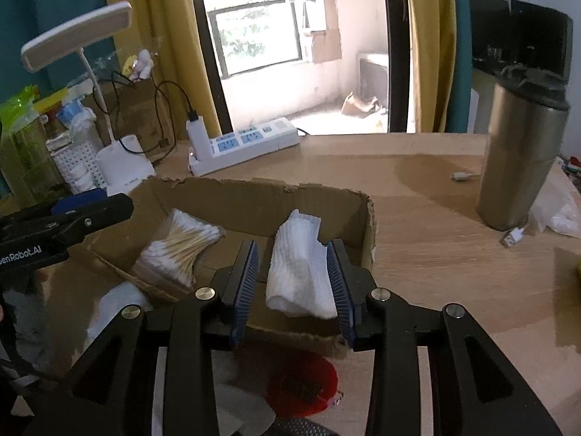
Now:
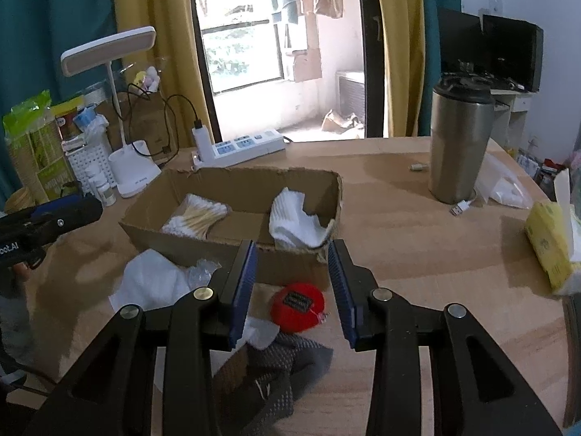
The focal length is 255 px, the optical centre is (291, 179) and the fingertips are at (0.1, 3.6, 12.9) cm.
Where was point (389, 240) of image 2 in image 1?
[428, 284]
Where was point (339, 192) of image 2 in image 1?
[369, 221]
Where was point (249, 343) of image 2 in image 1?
[237, 433]
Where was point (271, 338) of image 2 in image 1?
[266, 425]
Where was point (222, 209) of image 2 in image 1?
[213, 233]
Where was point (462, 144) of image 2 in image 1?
[527, 158]
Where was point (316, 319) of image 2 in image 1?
[324, 405]
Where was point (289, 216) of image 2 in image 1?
[295, 266]
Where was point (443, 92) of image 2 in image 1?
[511, 89]
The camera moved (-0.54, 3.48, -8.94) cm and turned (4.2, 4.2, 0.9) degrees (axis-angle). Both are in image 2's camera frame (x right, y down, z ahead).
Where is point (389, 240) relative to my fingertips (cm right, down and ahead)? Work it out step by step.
Same point in image 1: (428, 284)
Lens distortion: too large to triangulate
Depth ≈ 28.2 cm
Right of the camera ≈ 11.6 cm
Down from the camera ≈ 7.2 cm
From the fingertips = (right, down, depth) - fingertips = (11.6, 7.2, 28.2) - (0.1, 3.6, 12.9) = (11.5, 3.6, 15.3) cm
Would the fingertips close on that exact spot? no
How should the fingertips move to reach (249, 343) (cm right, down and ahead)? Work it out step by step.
Same point in image 1: (237, 433)
Lens distortion: too large to triangulate
Depth ≈ 16.9 cm
Right of the camera ≈ -3.3 cm
Down from the camera ≈ 13.0 cm
From the fingertips = (right, down, depth) - fingertips = (-3.3, 13.0, 16.9) - (0.1, 3.6, 12.9) = (-3.4, 9.4, 4.0) cm
Would the fingertips close on that exact spot? no
